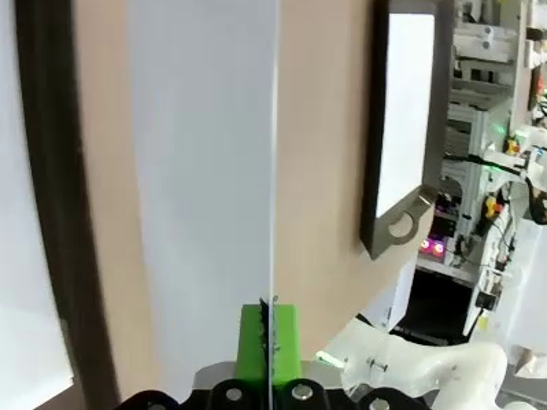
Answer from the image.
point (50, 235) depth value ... 29.7 cm
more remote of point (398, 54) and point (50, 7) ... point (398, 54)
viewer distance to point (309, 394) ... 10.3 cm
